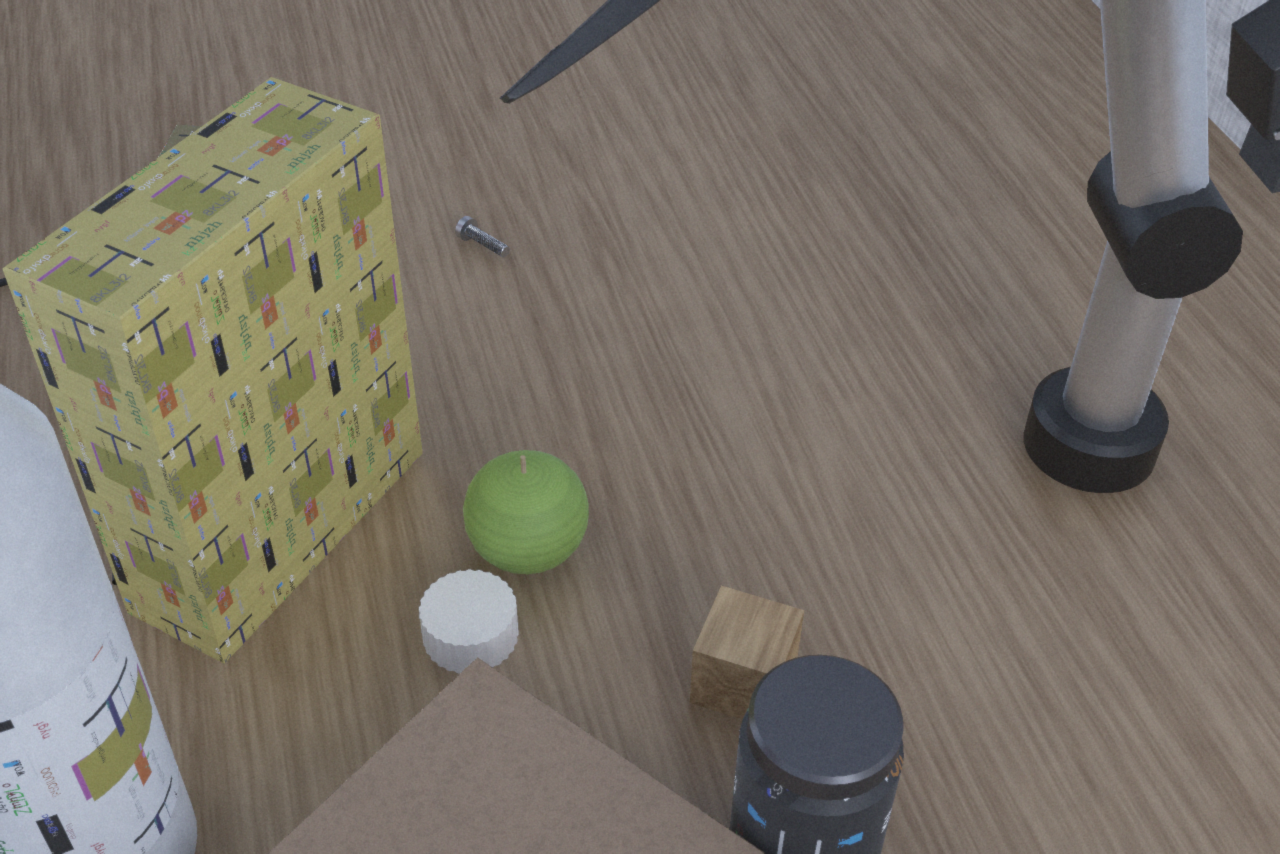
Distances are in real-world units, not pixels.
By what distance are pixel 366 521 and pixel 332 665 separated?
9.2 cm

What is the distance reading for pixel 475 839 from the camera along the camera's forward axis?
59.5 cm

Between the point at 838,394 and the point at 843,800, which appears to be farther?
the point at 838,394

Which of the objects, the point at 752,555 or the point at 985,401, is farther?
the point at 985,401

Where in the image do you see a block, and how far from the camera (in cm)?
(741, 649), 67.1 cm

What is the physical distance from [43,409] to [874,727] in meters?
0.511

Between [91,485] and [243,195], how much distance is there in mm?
152

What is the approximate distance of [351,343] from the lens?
2.324ft

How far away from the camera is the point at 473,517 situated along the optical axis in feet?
2.378

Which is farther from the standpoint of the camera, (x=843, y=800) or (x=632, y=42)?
(x=632, y=42)

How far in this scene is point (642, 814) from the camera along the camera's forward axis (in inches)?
23.77

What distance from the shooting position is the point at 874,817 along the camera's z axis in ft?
1.909

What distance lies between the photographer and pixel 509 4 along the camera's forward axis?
3.809ft

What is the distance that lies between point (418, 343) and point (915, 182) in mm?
356

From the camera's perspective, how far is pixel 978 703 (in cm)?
70.1

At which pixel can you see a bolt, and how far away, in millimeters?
[473, 232], 937 millimeters

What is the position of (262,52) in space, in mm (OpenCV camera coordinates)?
(-279, -277, 1106)

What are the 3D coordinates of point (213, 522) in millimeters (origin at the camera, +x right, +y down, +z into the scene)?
(-188, 42, 661)

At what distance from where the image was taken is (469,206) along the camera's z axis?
3.193 feet
